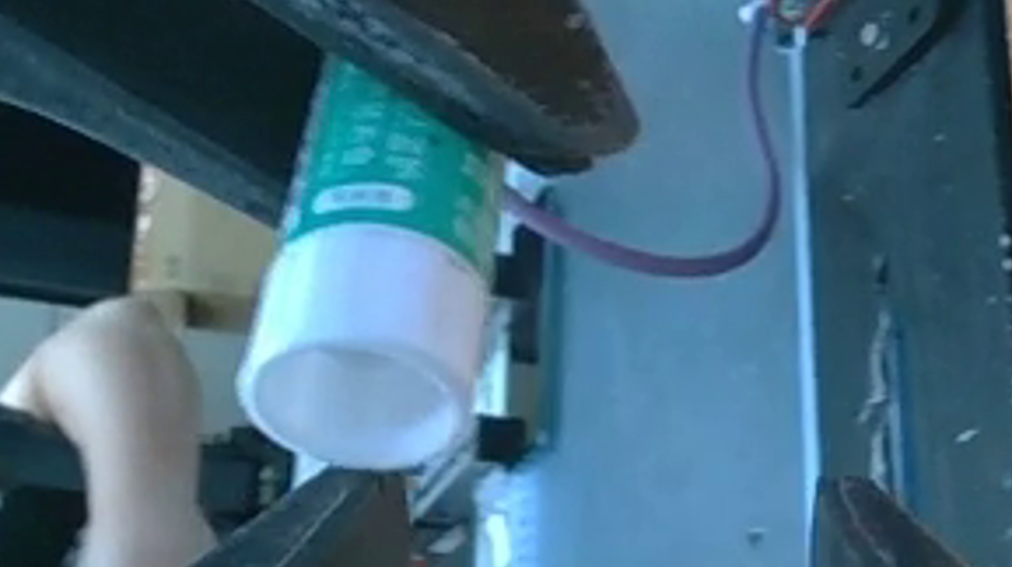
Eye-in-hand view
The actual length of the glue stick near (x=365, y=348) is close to 3.2 cm.
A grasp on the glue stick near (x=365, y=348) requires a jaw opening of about 1.8 cm.
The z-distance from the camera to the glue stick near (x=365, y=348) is 12.2 cm.
